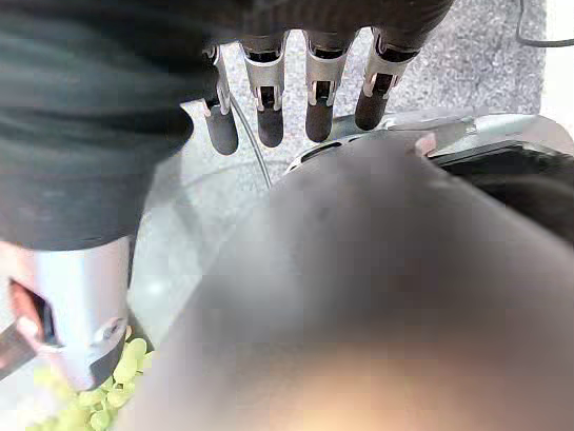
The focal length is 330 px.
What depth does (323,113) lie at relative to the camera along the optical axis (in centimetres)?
13.6

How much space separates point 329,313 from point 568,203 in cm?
10.5

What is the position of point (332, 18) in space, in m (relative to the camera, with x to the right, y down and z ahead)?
(0.009, -0.038, 0.068)

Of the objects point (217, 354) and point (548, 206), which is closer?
point (217, 354)

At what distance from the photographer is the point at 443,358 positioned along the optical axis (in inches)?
2.54

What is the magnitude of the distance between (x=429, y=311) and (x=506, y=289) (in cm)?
1.9

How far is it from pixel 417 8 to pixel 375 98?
6.2cm

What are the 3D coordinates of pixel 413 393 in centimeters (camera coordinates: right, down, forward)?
(2.3, 3.3, 6.0)

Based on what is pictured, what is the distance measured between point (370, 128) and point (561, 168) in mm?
82

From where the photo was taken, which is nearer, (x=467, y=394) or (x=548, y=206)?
(x=467, y=394)

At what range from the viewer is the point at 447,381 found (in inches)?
2.38

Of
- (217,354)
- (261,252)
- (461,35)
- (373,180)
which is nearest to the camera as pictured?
(217,354)

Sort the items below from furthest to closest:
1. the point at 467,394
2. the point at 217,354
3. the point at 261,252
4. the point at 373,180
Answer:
the point at 373,180
the point at 261,252
the point at 217,354
the point at 467,394

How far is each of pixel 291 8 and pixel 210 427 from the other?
0.08m

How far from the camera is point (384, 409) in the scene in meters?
0.06

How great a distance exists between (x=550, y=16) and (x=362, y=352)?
2.317 ft

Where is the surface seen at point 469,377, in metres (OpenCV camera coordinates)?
(0.034, 0.030, 0.060)

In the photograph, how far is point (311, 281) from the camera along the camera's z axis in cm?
9.0

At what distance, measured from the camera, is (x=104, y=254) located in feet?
0.24

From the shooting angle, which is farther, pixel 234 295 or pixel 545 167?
pixel 545 167

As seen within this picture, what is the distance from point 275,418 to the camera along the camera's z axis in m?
0.06

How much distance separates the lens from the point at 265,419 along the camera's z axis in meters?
0.06

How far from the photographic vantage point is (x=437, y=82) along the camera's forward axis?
0.62 meters
